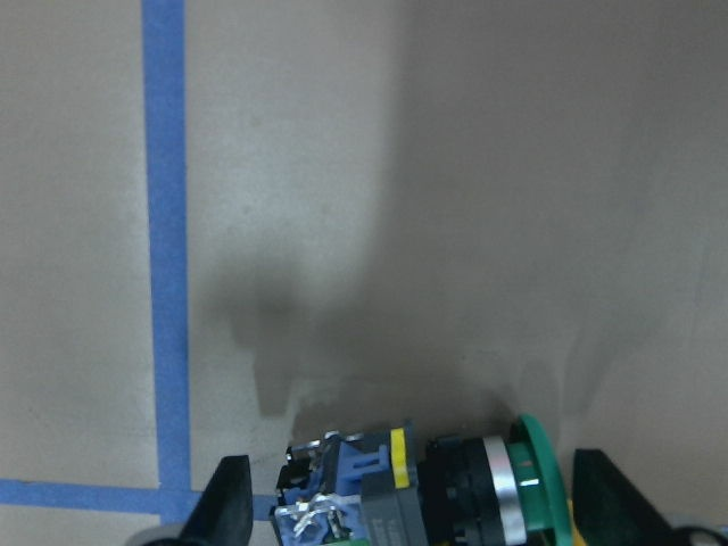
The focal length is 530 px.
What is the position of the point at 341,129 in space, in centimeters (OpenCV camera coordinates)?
(-0.7, -3.8, 13.6)

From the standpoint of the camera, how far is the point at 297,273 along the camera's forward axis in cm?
14.7

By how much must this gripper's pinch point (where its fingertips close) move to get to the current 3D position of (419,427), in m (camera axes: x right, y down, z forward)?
(0.004, -0.010, 0.005)

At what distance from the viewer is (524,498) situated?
14.0 cm

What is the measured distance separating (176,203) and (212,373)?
5.1 centimetres

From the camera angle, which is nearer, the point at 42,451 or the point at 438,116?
the point at 438,116

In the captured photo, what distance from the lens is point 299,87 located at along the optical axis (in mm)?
132

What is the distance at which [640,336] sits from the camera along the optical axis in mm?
158

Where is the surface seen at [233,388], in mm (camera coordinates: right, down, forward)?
(-40, 34, 158)

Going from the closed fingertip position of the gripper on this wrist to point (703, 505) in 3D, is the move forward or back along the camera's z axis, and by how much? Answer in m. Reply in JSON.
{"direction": "forward", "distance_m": 0.019}

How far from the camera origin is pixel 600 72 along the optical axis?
0.13m

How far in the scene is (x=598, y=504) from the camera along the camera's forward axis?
5.14 inches

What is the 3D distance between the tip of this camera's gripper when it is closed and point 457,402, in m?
0.02

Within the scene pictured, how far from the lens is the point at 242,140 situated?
136mm

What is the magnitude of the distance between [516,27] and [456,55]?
0.02 metres

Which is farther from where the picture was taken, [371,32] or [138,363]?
[138,363]

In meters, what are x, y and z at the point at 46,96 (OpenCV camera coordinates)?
(-0.079, -0.044, 0.130)

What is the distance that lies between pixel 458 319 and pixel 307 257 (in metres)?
0.05

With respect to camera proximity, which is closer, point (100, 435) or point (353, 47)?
point (353, 47)

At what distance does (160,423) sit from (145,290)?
4.3cm

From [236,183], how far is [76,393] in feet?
0.26

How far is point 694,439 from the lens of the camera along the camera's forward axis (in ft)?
0.56

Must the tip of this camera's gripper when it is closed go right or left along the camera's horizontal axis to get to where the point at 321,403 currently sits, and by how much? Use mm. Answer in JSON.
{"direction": "left", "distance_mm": 26}

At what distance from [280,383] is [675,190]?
12.5cm

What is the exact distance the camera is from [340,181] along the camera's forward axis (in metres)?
0.14
